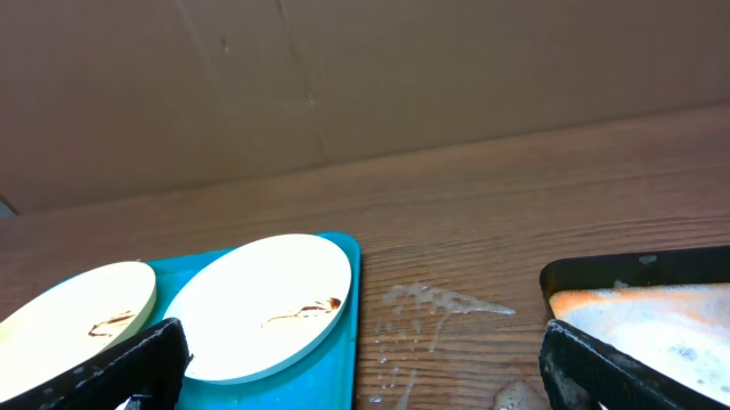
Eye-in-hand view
Seen from the camera, point (564, 206) lies at a depth of 40.8 cm.
In this photo, of point (273, 363) and point (476, 220), the more distant one is point (476, 220).
distance from point (273, 363) to point (24, 366) is roughly 28.8 cm
The z-distance from the camera to point (24, 366) is 37.1 cm.
